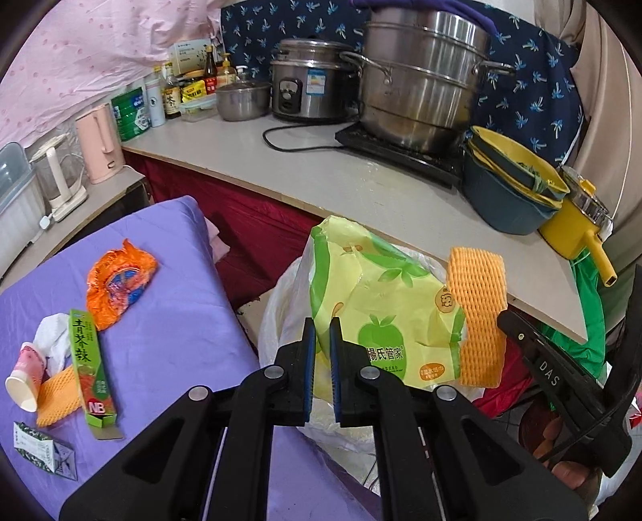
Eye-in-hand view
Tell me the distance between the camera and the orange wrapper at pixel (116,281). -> The depth is 9.9 inches.
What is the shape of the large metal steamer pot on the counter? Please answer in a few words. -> Cylindrical, with stacked tiers
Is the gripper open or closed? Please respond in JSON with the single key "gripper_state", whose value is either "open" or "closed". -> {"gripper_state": "open"}
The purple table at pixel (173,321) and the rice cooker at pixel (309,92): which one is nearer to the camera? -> The purple table, by the look of it.
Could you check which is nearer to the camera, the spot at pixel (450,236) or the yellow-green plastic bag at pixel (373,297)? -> The yellow-green plastic bag at pixel (373,297) is closest.
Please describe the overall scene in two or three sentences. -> The scene shows a kitchen area with a light-coloured counter holding a large steamer pot, a rice cooker, bottles and stacked basins. In the foreground, a purple-covered surface holds a cup, wrappers and other small items, while a black gripper is positioned near a yellow-green plastic bag above a white bin liner.
